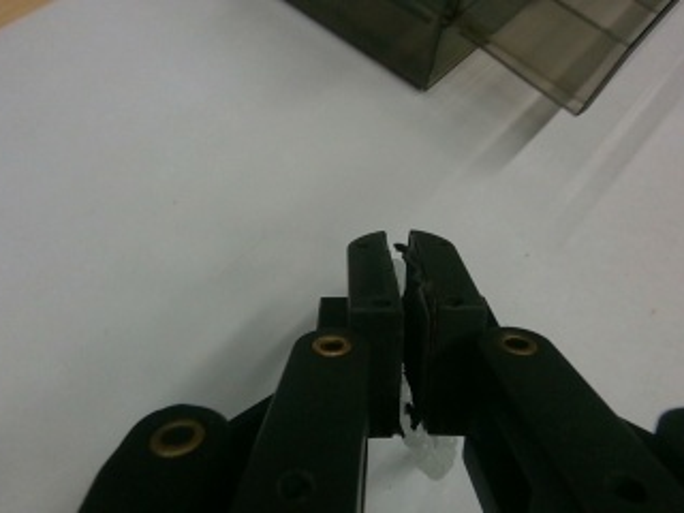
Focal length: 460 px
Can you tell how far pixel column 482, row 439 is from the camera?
Approximately 7.5 cm
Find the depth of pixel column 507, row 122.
Approximately 21.2 cm
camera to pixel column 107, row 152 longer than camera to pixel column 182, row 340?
Yes
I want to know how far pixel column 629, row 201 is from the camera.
Approximately 19.4 cm
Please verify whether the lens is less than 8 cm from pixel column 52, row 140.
No
